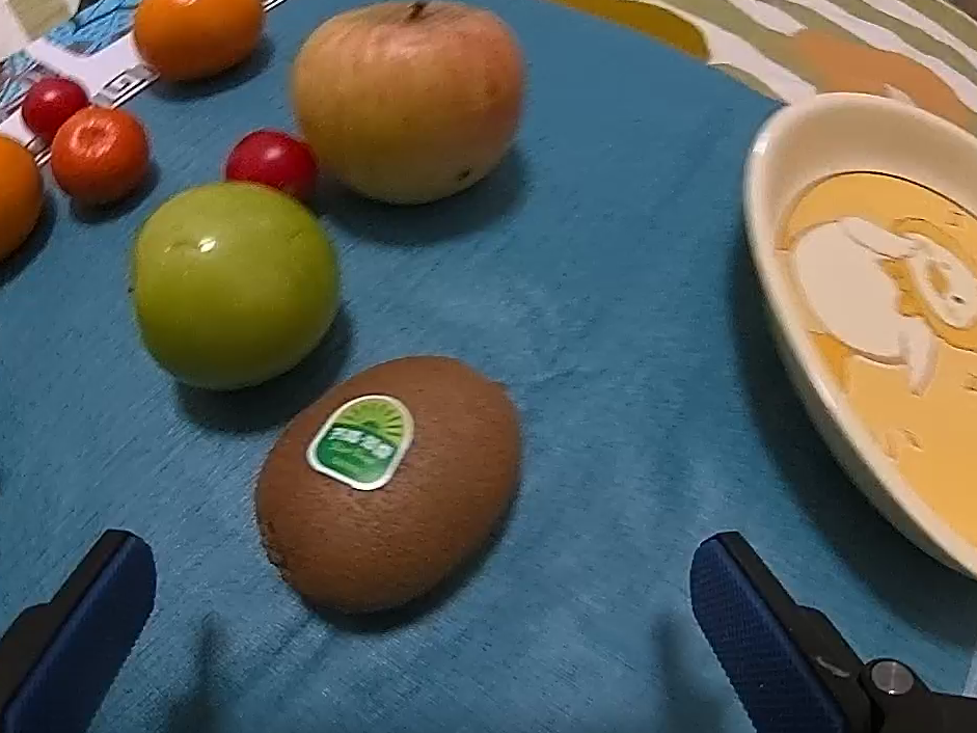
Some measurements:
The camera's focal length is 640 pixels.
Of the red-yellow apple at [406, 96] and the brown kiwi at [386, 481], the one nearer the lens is the brown kiwi.
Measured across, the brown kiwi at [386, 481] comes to 0.06 m.
